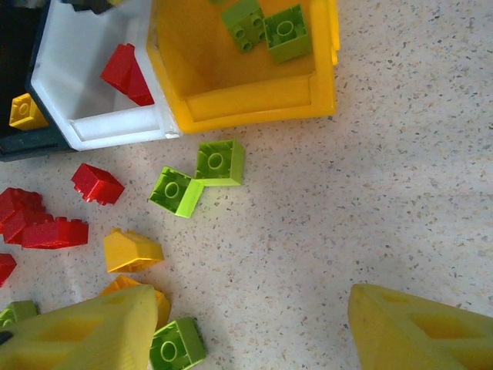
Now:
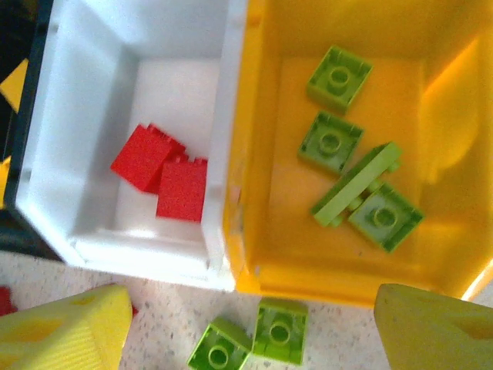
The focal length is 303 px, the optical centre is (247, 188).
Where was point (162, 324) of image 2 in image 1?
[141, 194]
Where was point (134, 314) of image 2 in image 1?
[121, 190]
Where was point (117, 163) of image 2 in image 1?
[104, 72]
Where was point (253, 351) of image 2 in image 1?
[195, 177]
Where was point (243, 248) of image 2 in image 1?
[164, 69]
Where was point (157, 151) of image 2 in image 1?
[129, 57]
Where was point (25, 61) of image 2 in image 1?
hidden
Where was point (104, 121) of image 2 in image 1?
[98, 52]
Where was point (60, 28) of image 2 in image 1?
out of view
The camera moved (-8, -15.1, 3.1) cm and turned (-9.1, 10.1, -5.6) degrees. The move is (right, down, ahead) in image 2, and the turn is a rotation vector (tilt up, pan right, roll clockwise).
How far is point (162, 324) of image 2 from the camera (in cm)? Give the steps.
In image 1: (141, 194)
Lens distortion: small
Corrected for the turn = (141, 194) rotated by (9.1, -10.1, 5.6) degrees = (77, 130)
Disparity in y = 130 - 324 = -194 px
Pixels from centre = 130 - 188 = -58 px
Depth = (focal length × move down - pixels from centre × move ahead) / disparity = (303 × (-15.1) - (-58) × 3.1) / (-194) = (-4575.3 - (-179.8)) / (-194) = -4395.5 / (-194) = 22.7 cm
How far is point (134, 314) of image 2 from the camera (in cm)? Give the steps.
In image 1: (121, 190)
Lens distortion: small
Corrected for the turn = (121, 190) rotated by (9.1, -10.1, 5.6) degrees = (53, 123)
Disparity in y = 123 - 314 = -191 px
Pixels from centre = 123 - 188 = -65 px
Depth = (focal length × move down - pixels from centre × move ahead) / disparity = (303 × (-15.1) - (-65) × 3.1) / (-191) = (-4575.3 - (-201.5)) / (-191) = -4373.8 / (-191) = 22.9 cm
